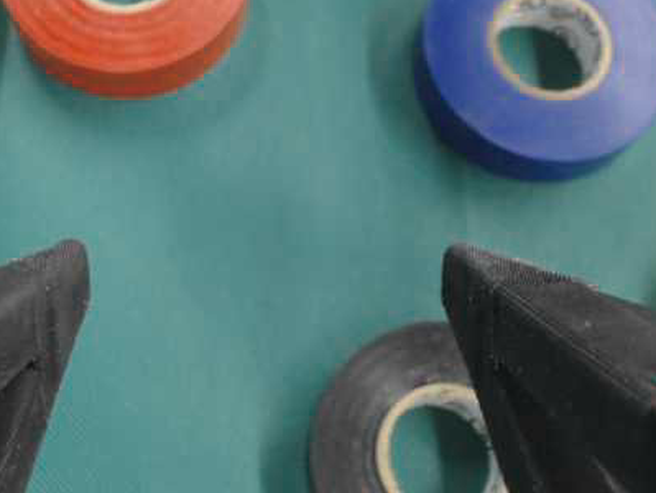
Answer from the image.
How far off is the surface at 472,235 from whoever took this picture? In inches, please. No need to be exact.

~12 inches

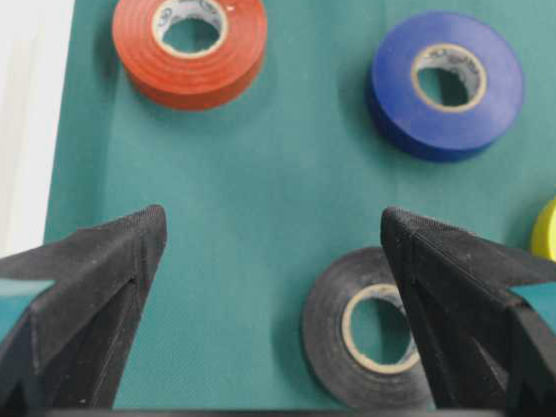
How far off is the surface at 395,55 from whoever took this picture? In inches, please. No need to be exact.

~12 inches

